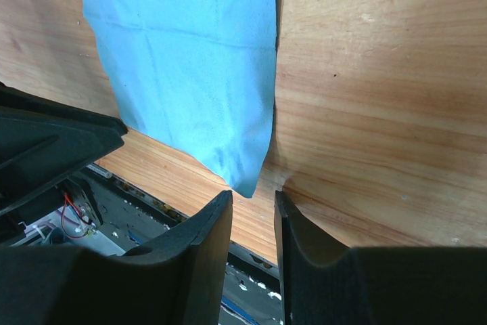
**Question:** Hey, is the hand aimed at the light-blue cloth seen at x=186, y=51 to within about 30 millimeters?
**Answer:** no

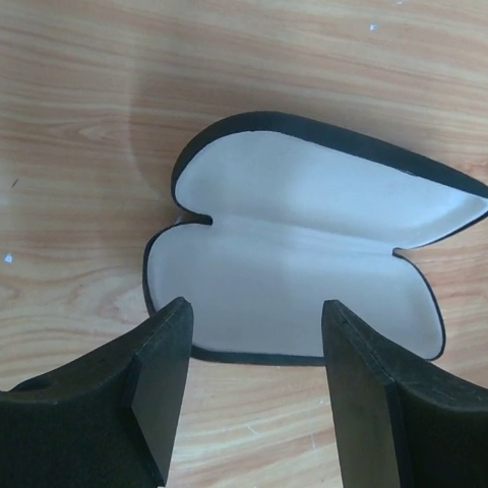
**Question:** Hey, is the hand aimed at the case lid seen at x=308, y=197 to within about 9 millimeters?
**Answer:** no

